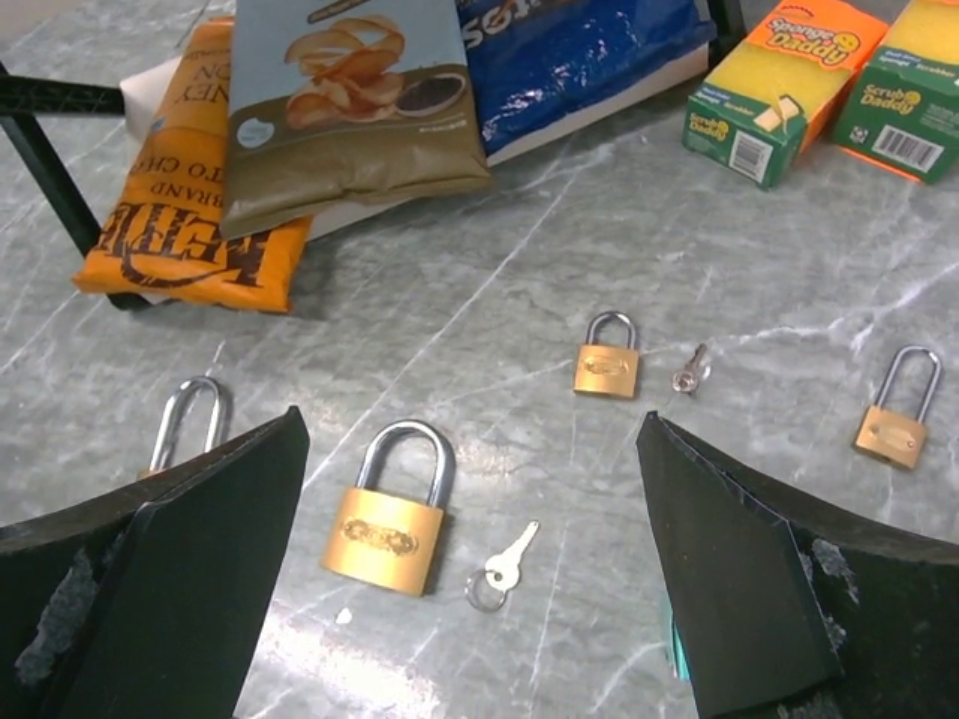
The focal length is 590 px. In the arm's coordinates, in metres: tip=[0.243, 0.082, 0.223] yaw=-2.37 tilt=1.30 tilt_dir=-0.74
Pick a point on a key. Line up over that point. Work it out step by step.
Key: at (501, 565)
Where the gripper would land: (563, 534)
Error right in the image ≈ -0.037 m
Error up in the image ≈ -0.016 m
Image right, in the arm's axes = (cos(yaw), sin(yaw)) = (cos(-2.37), sin(-2.37)) = (-0.717, -0.697)
Image up, in the arm's axes = (-sin(yaw), cos(yaw)) = (0.697, -0.717)
Move = error right × image right + error up × image up = -0.037 × (-0.717, -0.697) + (-0.016) × (0.697, -0.717) = (0.015, 0.037) m
Goal = tip + move = (0.243, 0.082) + (0.015, 0.037) = (0.258, 0.119) m
Distance to move = √(0.015² + 0.037²) = 0.040 m
Lined up before the move (within 0.02 m)? 0.040 ≥ 0.02, so no
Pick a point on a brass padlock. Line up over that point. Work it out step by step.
Brass padlock: at (890, 438)
Where the gripper would land: (563, 534)
Error right in the image ≈ 0.181 m
Error up in the image ≈ 0.046 m
Image right, in the arm's axes = (cos(yaw), sin(yaw)) = (cos(-2.37), sin(-2.37)) = (-0.717, -0.697)
Image up, in the arm's axes = (-sin(yaw), cos(yaw)) = (0.697, -0.717)
Move = error right × image right + error up × image up = 0.181 × (-0.717, -0.697) + 0.046 × (0.697, -0.717) = (-0.098, -0.159) m
Goal = tip + move = (0.243, 0.082) + (-0.098, -0.159) = (0.145, -0.077) m
Distance to move = √((-0.098)² + (-0.159)²) = 0.187 m
Lined up before the move (within 0.02 m)? 0.187 ≥ 0.02, so no
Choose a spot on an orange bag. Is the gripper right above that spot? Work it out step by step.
Orange bag: at (161, 246)
Where the gripper would land: (563, 534)
Error right in the image ≈ -0.261 m
Error up in the image ≈ 0.187 m
Image right, in the arm's axes = (cos(yaw), sin(yaw)) = (cos(-2.37), sin(-2.37)) = (-0.717, -0.697)
Image up, in the arm's axes = (-sin(yaw), cos(yaw)) = (0.697, -0.717)
Move = error right × image right + error up × image up = -0.261 × (-0.717, -0.697) + 0.187 × (0.697, -0.717) = (0.317, 0.048) m
Goal = tip + move = (0.243, 0.082) + (0.317, 0.048) = (0.560, 0.130) m
Distance to move = √(0.317² + 0.048²) = 0.321 m
Lined up (within 0.02 m)? 0.321 ≥ 0.02, so no
